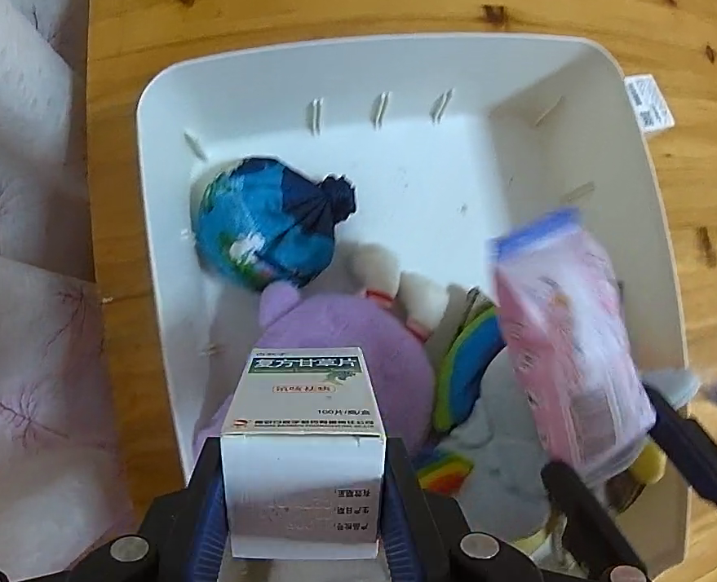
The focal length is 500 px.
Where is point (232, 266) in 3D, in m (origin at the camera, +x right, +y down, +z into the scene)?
(-0.060, -0.012, 0.233)

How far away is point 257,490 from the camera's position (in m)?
0.103

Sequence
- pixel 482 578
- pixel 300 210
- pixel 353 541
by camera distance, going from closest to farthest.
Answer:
pixel 482 578 < pixel 353 541 < pixel 300 210

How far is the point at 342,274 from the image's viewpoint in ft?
0.836

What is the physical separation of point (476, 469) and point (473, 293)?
0.097m

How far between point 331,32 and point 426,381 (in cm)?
21.0

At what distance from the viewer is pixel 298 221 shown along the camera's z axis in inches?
9.24

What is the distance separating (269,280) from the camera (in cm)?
23.5

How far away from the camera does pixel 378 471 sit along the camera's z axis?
4.05 inches

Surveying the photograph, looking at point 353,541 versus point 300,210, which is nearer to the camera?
point 353,541

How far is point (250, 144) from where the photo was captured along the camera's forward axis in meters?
0.260

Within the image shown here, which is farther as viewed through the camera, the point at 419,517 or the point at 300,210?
the point at 300,210

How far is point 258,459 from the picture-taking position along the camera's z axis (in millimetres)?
102

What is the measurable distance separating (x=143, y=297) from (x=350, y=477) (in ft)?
0.675

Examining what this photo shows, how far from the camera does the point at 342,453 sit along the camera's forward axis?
0.102 m

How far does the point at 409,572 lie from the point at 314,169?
0.217m

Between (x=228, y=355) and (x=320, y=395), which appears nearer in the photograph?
(x=320, y=395)

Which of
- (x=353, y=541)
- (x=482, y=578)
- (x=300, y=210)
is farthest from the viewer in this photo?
(x=300, y=210)

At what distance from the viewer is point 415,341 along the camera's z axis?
0.757ft

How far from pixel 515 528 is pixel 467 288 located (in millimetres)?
127

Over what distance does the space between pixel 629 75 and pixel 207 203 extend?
0.289 metres

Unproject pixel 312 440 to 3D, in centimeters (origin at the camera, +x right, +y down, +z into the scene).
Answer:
(-0.9, 3.2, 10.2)

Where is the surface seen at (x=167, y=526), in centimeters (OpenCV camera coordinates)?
(-3.4, 4.3, 7.8)
